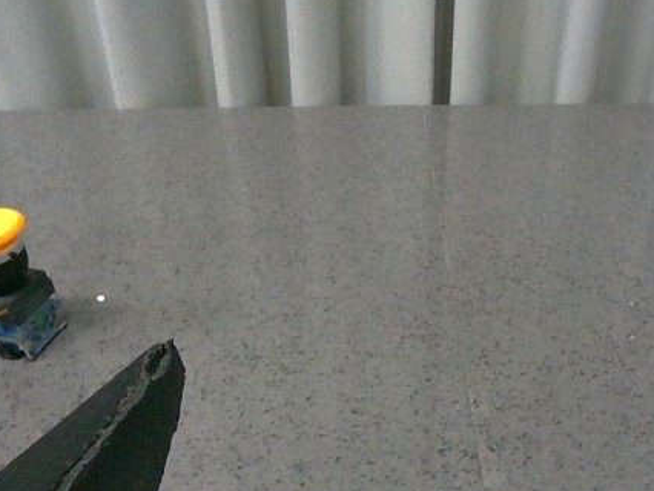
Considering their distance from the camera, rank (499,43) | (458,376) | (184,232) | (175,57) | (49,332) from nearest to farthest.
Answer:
(458,376)
(49,332)
(184,232)
(499,43)
(175,57)

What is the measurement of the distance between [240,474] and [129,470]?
0.207 meters

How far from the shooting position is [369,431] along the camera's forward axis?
294 millimetres

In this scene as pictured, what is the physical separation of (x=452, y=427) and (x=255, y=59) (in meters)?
0.511

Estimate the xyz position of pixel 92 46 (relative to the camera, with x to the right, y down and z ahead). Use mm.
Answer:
(-265, -226, 697)

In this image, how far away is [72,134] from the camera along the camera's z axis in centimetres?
62.9

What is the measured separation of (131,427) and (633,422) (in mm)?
276

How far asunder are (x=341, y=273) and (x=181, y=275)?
0.105 m

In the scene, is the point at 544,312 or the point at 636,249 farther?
the point at 636,249

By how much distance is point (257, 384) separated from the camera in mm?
325

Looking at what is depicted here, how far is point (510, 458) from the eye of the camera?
277 millimetres

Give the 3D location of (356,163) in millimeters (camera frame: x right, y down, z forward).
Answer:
(27, -74, 548)

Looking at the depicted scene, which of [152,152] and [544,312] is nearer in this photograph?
[544,312]

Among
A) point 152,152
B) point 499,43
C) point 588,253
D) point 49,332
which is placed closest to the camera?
point 49,332

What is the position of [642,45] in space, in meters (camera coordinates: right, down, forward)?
(0.353, -0.224, 0.652)

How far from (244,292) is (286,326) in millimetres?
44

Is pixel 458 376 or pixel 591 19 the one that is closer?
pixel 458 376

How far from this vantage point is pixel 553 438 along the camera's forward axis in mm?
284

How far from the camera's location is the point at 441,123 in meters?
0.617

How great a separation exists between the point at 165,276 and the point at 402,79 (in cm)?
39.0

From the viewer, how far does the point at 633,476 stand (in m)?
0.265

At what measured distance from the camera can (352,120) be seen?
633mm

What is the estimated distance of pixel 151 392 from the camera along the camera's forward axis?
0.292 feet
